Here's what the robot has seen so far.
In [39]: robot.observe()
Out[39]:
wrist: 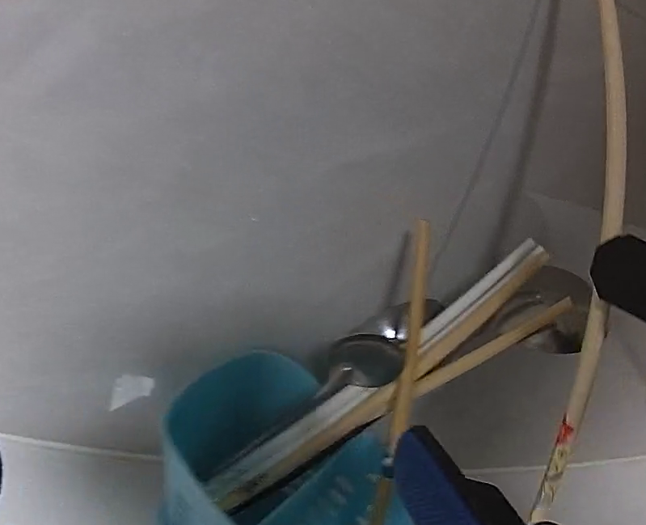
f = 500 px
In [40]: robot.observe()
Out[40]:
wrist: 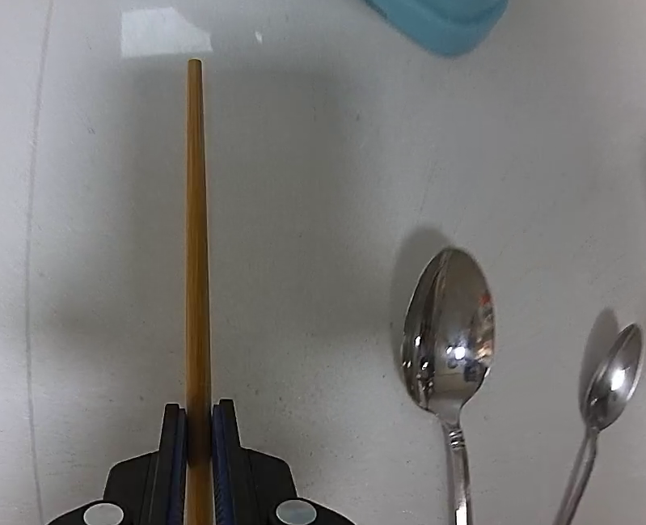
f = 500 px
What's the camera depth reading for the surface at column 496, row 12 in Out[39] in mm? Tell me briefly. Roughly 152 mm.
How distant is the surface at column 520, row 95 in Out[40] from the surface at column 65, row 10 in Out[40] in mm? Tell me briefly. Best guess: 220 mm.
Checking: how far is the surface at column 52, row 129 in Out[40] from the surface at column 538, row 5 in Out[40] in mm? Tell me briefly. About 276 mm, straight-line.
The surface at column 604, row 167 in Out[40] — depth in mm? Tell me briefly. Close to 236 mm.
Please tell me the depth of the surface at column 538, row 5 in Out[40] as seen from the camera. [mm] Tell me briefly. The camera is 256 mm from the surface at column 538, row 5 in Out[40].
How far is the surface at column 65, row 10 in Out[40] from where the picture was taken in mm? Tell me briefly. I'd say 184 mm.
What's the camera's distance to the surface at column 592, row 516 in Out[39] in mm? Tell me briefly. The camera is 374 mm from the surface at column 592, row 516 in Out[39].
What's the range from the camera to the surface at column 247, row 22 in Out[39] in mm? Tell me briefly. The surface at column 247, row 22 in Out[39] sits about 146 mm away.
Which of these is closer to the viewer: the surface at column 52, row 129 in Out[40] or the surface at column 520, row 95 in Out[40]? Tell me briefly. That would be the surface at column 52, row 129 in Out[40].
